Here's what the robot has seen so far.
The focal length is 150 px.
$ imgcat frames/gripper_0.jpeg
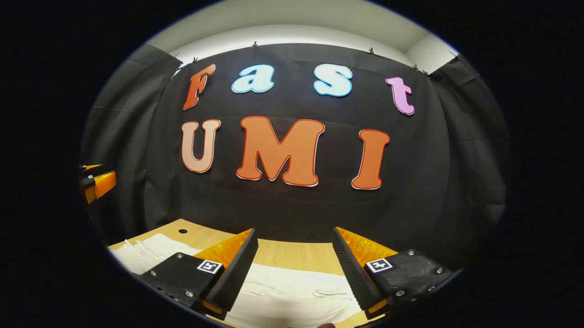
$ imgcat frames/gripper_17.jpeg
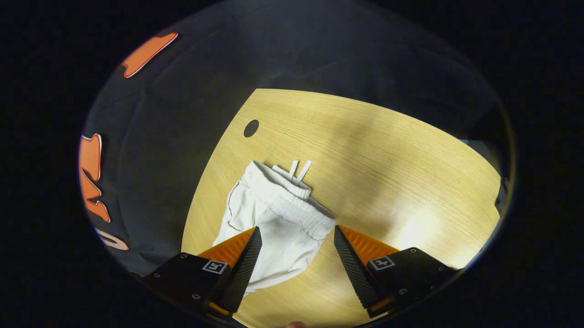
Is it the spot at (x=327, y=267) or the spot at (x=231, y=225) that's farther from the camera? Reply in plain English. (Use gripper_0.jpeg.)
That would be the spot at (x=231, y=225).
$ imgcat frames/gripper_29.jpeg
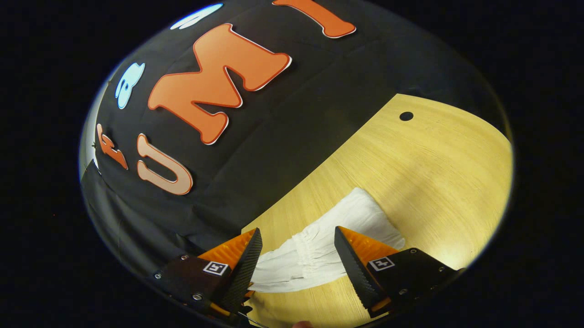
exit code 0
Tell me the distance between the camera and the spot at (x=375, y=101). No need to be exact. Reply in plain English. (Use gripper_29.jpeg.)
Roughly 44 centimetres from the viewpoint.
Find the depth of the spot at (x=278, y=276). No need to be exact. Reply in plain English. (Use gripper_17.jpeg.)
The depth is 17 centimetres.
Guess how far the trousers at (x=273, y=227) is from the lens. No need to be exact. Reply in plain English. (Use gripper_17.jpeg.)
19 centimetres or so.
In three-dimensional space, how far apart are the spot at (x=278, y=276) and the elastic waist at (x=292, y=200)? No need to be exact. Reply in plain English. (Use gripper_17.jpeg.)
Best guess: 15 centimetres.
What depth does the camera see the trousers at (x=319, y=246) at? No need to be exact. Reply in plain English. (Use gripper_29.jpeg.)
Roughly 36 centimetres.
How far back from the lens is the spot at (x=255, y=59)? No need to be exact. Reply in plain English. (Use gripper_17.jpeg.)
Its depth is about 32 centimetres.
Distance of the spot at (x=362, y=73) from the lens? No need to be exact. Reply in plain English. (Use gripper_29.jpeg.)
It's roughly 35 centimetres from the lens.
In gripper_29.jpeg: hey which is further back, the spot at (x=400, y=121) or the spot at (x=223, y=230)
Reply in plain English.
The spot at (x=223, y=230) lies farther out.
